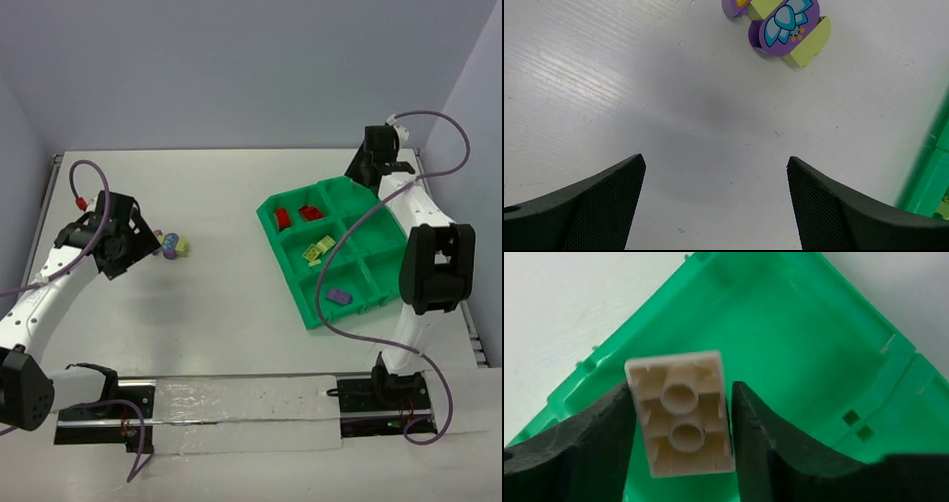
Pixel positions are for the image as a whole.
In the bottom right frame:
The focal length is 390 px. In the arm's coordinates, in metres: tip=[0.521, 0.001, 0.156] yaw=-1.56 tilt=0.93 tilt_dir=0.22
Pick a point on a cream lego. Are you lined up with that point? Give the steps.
Cream lego: pixel (679, 413)
Spot straight below the gripper: (683, 390)
Gap right in the picture ≈ 0.003 m
Gap up in the picture ≈ -0.007 m
Picture right, in the arm's axes = (cos(yaw), sin(yaw)) = (cos(-1.56), sin(-1.56)) = (0.011, -1.000)
Picture up, in the arm's axes = (-sin(yaw), cos(yaw)) = (1.000, 0.011)
Move = gap right × picture right + gap up × picture up = 0.003 × (0.011, -1.000) + (-0.007) × (1.000, 0.011) = (-0.007, -0.003) m
Goal = tip + move = (0.521, 0.001) + (-0.007, -0.003) = (0.514, -0.002) m
Length of the move = √((-0.007)² + (-0.003)²) = 0.008 m
Lined up (within 0.02 m)? 0.008 < 0.02, so yes
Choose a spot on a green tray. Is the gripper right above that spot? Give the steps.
Green tray: pixel (805, 335)
Spot straight below the gripper: (683, 390)
Gap right in the picture ≈ 0.045 m
Gap up in the picture ≈ 0.028 m
Picture right, in the arm's axes = (cos(yaw), sin(yaw)) = (cos(-1.56), sin(-1.56)) = (0.011, -1.000)
Picture up, in the arm's axes = (-sin(yaw), cos(yaw)) = (1.000, 0.011)
Move = gap right × picture right + gap up × picture up = 0.045 × (0.011, -1.000) + 0.028 × (1.000, 0.011) = (0.028, -0.045) m
Goal = tip + move = (0.521, 0.001) + (0.028, -0.045) = (0.549, -0.044) m
Length of the move = √(0.028² + (-0.045)²) = 0.053 m
Lined up (within 0.02 m)? 0.053 ≥ 0.02, so no
